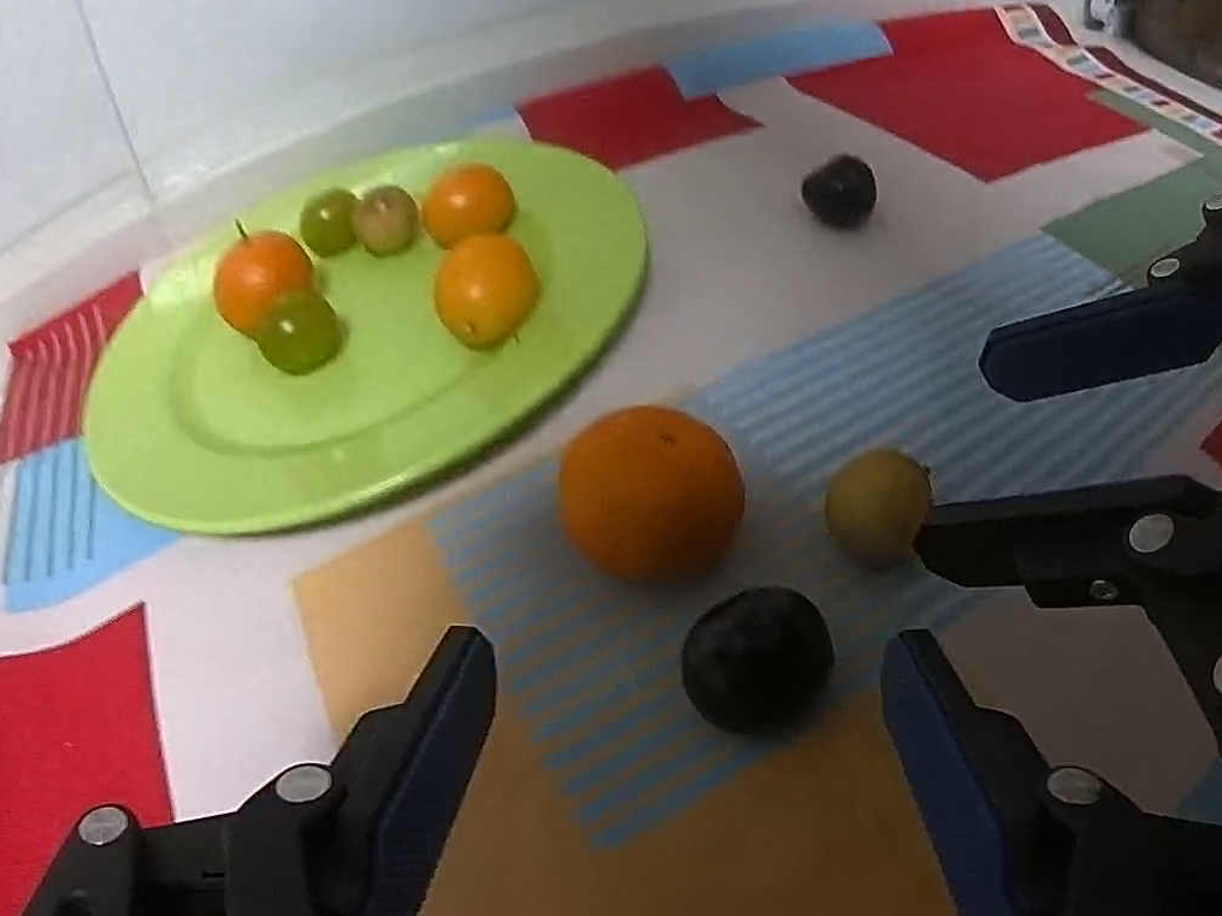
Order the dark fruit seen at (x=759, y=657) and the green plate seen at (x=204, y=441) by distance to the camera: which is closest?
That's the dark fruit.
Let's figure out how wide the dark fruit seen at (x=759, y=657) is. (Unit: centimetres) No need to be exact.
Somewhere near 3 centimetres.
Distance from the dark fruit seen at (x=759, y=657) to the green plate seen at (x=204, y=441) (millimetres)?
~189 millimetres
